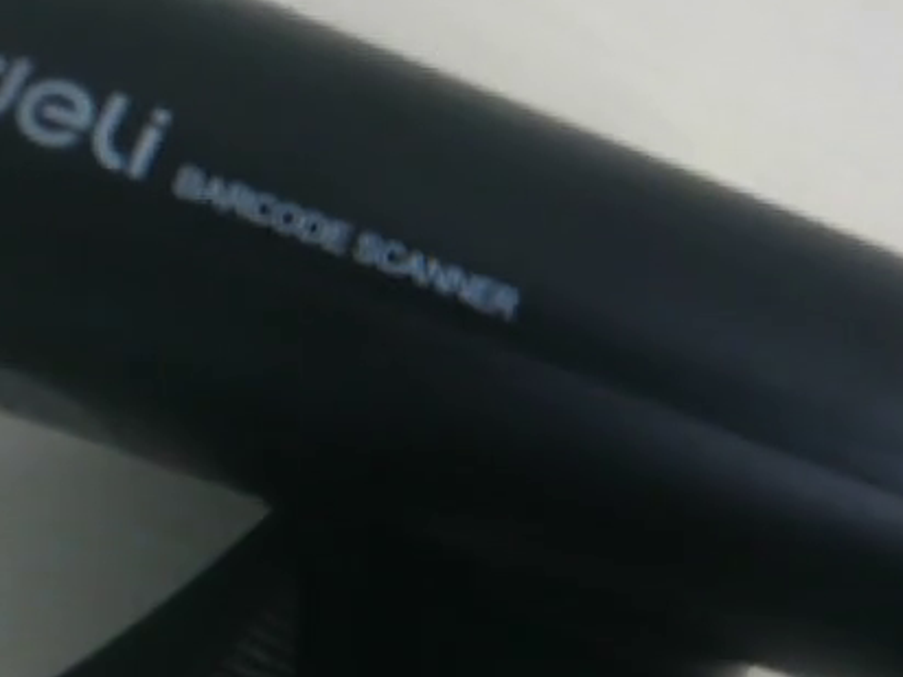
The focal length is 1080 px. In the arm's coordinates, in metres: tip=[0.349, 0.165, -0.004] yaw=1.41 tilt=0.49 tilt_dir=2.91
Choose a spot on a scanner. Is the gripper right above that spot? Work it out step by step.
Scanner: at (463, 353)
Where the gripper would land: (606, 555)
Gap right in the image ≈ -0.013 m
Gap up in the image ≈ 0.020 m
Image right, in the arm's axes = (cos(yaw), sin(yaw)) = (cos(1.41), sin(1.41)) = (0.160, 0.987)
Image up, in the arm's axes = (-sin(yaw), cos(yaw)) = (-0.987, 0.160)
Move = gap right × image right + gap up × image up = -0.013 × (0.160, 0.987) + 0.020 × (-0.987, 0.160) = (-0.022, -0.010) m
New position = tip + move = (0.349, 0.165) + (-0.022, -0.010) = (0.327, 0.155) m
Distance to move = √((-0.022)² + (-0.010)²) = 0.024 m
Lined up (within 0.02 m)? 0.024 ≥ 0.02, so no
